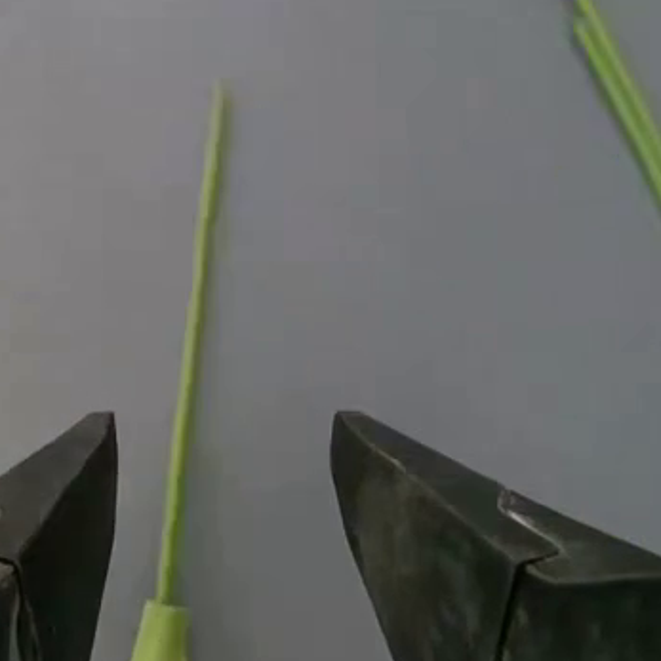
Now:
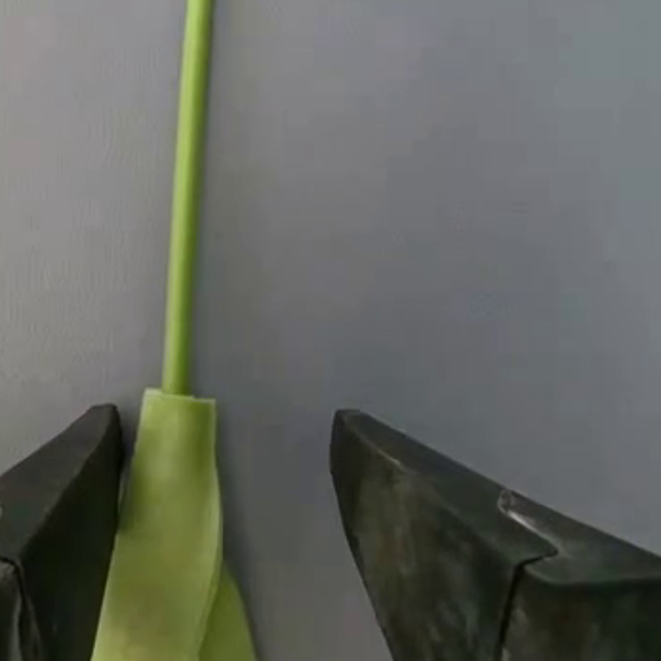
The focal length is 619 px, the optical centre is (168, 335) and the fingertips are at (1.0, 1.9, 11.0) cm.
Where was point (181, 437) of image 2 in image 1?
[162, 644]
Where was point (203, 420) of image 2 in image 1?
[178, 629]
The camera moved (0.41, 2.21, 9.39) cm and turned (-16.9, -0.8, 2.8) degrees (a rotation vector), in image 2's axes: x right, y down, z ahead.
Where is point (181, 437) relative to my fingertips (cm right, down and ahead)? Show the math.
Match in image 1: (162, 644)
Lens distortion: too large to triangulate
Estimated depth ≈ 10.2 cm
Right of the camera = (x − centre x) × depth / focal length = (181 − 168) × 10.2 / 619 = 0.2 cm
Down from the camera = (y − centre y) × depth / focal length = (437 − 335) × 10.2 / 619 = 1.7 cm
Offset = (right, down, depth) − fingertips = (0.2, 1.7, 10.2) − (1.0, 1.9, 11.0) = (-0.8, -0.2, -0.8) cm
If I closed now, would that point be between the fingertips? yes
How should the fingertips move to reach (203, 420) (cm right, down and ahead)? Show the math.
Match in image 1: (178, 629)
Lens distortion: too large to triangulate
Estimated depth ≈ 10.3 cm
Right of the camera = (x − centre x) × depth / focal length = (203 − 168) × 10.3 / 619 = 0.6 cm
Down from the camera = (y − centre y) × depth / focal length = (420 − 335) × 10.3 / 619 = 1.4 cm
Offset = (right, down, depth) − fingertips = (0.6, 1.4, 10.3) − (1.0, 1.9, 11.0) = (-0.4, -0.5, -0.7) cm
If I closed now, would that point be between the fingertips? yes
